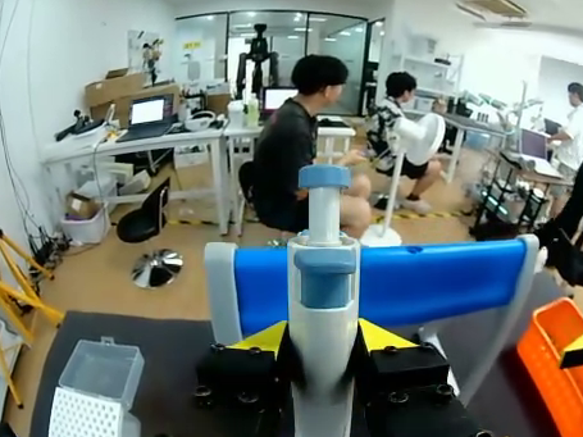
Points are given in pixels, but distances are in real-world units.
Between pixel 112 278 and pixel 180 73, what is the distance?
459.9 centimetres

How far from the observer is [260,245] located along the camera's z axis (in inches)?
73.38

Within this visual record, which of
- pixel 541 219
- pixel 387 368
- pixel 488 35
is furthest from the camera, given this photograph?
pixel 488 35

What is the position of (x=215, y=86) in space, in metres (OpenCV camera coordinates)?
(-1.197, -2.004, 3.712)

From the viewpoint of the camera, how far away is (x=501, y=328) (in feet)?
0.691

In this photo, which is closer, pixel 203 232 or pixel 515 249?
pixel 515 249

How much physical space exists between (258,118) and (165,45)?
4.117m

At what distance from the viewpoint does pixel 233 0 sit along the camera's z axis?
3.997m

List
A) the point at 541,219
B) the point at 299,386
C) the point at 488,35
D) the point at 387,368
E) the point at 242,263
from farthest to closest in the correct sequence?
the point at 488,35
the point at 541,219
the point at 242,263
the point at 299,386
the point at 387,368

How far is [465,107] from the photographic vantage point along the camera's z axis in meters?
3.630

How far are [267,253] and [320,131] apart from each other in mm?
1532

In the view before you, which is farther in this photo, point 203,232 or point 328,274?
point 203,232

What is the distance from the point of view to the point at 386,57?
12.456 ft

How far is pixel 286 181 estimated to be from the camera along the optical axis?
45.92 inches

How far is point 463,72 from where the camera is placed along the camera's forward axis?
366.8 cm

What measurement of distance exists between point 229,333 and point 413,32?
4.943 metres

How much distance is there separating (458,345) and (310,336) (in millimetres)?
444

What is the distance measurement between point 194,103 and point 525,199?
4.197 metres

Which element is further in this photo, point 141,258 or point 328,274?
point 141,258

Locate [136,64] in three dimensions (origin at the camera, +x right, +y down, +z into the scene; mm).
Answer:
(-2379, -2262, 3101)

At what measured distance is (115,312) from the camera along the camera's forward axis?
1.301m

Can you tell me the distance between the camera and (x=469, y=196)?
254.0cm

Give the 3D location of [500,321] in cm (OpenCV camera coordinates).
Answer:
(22.1, 11.2, 21.4)
